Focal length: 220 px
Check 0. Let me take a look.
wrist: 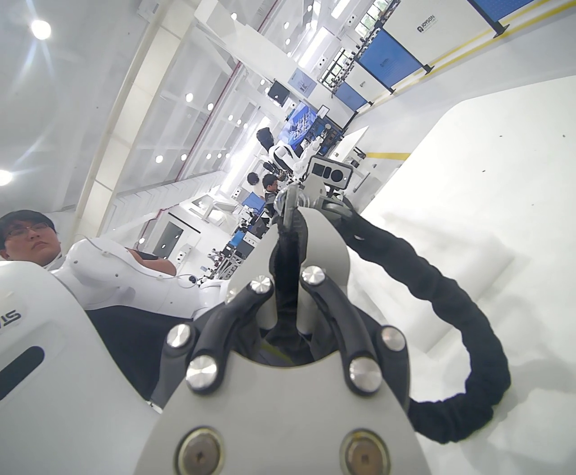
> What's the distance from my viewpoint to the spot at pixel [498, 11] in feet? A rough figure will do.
6
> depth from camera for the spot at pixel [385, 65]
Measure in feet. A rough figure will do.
12
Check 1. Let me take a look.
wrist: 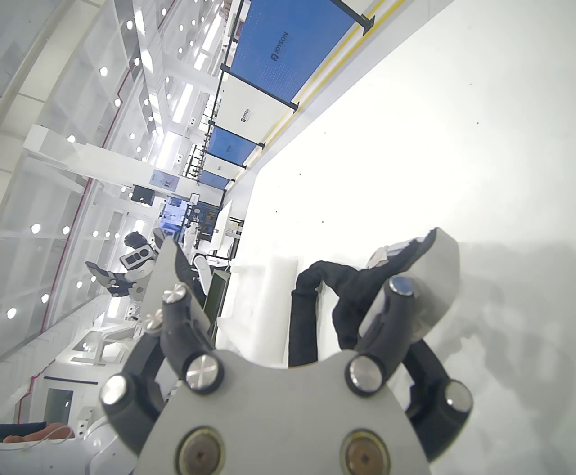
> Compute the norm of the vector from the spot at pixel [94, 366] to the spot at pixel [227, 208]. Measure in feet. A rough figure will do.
15
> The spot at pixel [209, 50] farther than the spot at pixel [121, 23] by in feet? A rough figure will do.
5
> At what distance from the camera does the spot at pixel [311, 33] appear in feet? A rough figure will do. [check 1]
7
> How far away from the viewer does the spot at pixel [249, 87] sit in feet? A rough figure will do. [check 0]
19
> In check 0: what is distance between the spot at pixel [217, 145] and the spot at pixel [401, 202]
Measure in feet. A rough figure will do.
21
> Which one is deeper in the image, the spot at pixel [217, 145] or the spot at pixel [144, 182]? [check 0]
spot at pixel [217, 145]
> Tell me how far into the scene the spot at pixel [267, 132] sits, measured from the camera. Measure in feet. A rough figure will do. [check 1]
13
